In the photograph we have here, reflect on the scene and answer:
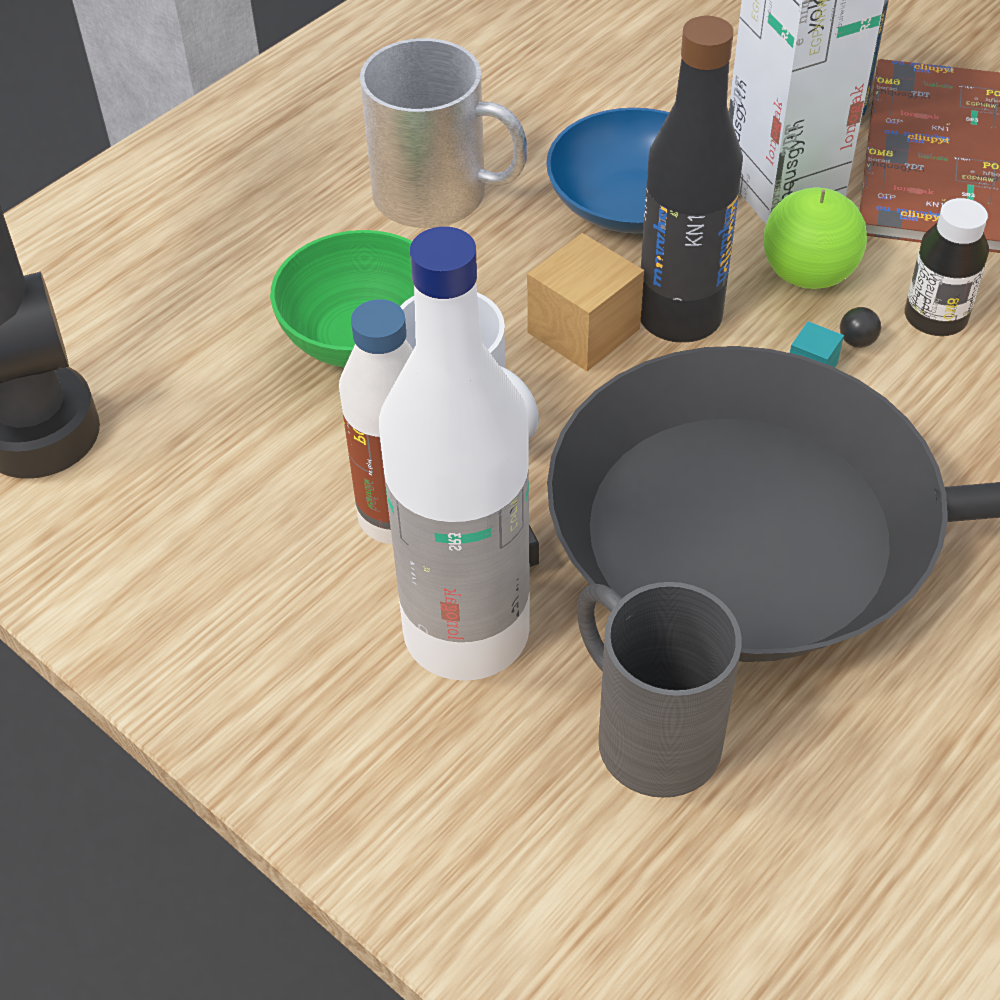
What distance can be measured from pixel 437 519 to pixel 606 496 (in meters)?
0.221

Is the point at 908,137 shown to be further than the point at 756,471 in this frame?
Yes

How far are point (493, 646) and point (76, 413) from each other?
0.323m

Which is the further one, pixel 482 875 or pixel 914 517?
pixel 914 517

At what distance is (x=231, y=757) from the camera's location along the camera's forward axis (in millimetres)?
884

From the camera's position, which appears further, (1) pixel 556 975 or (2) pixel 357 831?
(2) pixel 357 831

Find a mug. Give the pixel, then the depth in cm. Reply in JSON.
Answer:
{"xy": [430, 143], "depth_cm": 110.5}

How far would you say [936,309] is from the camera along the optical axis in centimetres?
106.6

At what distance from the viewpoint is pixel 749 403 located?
1.029 meters

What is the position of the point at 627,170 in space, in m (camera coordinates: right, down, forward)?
(0.098, -0.253, 1.196)

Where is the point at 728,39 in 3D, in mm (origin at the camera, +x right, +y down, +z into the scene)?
(134, -271, 918)

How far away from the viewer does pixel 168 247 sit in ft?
3.795

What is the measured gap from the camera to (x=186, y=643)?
3.064ft

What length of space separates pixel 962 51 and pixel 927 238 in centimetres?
32.8

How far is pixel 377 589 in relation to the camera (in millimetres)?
956

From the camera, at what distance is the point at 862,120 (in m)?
1.236

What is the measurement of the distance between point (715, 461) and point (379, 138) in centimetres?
34.2

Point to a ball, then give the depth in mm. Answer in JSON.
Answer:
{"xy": [860, 327], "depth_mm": 1058}

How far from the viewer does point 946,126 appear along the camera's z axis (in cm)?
121.1
